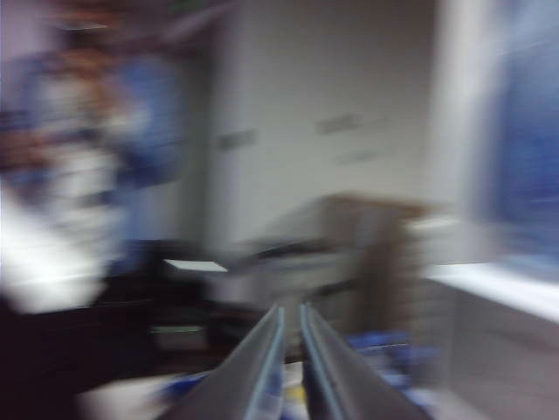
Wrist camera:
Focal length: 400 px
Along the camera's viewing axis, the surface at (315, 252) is 2.03 m out.
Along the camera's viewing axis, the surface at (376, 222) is 2.03 m out.
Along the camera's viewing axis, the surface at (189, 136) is 2.14 m out.
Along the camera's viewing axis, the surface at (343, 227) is 2.18 m out.
